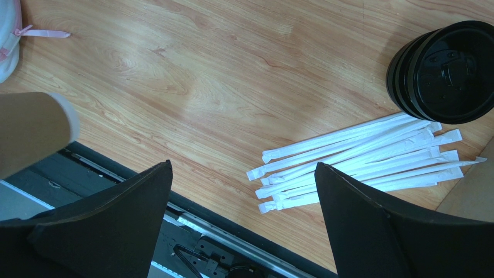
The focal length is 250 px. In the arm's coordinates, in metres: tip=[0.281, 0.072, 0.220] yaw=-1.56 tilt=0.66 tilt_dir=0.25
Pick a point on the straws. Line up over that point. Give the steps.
Straws: at (359, 156)
Where the gripper would land: (271, 114)
Error right in the picture ≈ 0.118 m
Error up in the picture ≈ -0.052 m
Picture right, in the arm's axes = (cos(yaw), sin(yaw)) = (cos(-1.56), sin(-1.56)) = (0.011, -1.000)
Picture up, in the arm's axes = (-sin(yaw), cos(yaw)) = (1.000, 0.011)
Move = error right * picture right + error up * picture up = 0.118 * (0.011, -1.000) + (-0.052) * (1.000, 0.011) = (-0.051, -0.119) m
Target = tip + move = (0.281, 0.072) + (-0.051, -0.119) = (0.230, -0.047) m
Distance to move = sqrt((-0.051)^2 + (-0.119)^2) = 0.129 m
Lined up before moving (within 0.02 m)? 0.129 >= 0.02, so no
